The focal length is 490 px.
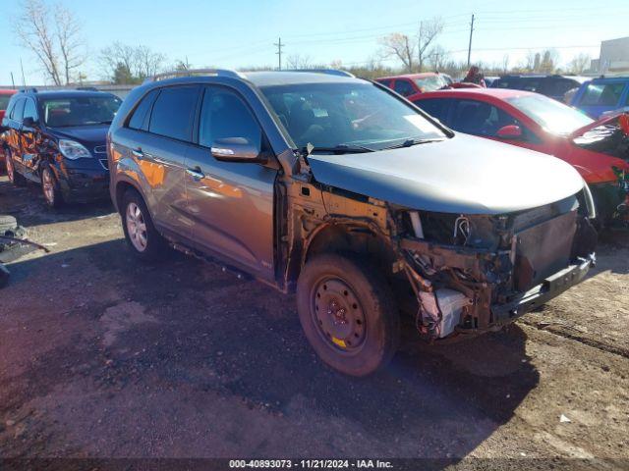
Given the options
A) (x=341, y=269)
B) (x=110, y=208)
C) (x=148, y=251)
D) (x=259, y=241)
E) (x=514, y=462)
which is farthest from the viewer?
(x=110, y=208)

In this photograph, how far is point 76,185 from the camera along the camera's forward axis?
759 centimetres

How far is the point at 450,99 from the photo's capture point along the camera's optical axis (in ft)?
22.0

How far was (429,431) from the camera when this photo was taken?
2773mm

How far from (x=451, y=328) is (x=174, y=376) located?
1906mm

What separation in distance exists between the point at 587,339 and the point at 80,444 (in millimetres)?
3514

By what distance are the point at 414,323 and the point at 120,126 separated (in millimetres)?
3976

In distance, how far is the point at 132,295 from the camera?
15.6 ft

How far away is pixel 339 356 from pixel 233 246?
131 centimetres

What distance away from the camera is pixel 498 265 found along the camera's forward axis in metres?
2.62

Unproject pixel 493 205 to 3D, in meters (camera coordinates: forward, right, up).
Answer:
(2.66, 0.98, 0.16)

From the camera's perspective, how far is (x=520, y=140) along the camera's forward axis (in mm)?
5863

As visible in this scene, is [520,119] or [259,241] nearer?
[259,241]

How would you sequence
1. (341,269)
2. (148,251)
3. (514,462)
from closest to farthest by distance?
1. (514,462)
2. (341,269)
3. (148,251)

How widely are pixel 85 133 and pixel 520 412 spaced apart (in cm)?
762

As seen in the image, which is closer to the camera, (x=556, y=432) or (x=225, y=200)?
(x=556, y=432)

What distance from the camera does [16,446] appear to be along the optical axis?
2756 millimetres

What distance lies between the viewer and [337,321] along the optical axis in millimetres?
3254

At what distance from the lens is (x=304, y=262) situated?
136 inches

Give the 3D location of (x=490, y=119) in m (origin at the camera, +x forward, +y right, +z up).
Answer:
(6.29, 2.28, 1.50)

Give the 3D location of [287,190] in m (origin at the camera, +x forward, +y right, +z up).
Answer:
(3.37, -0.19, 0.31)

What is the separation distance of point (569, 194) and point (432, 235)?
1008mm

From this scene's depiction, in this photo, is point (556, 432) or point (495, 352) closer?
point (556, 432)
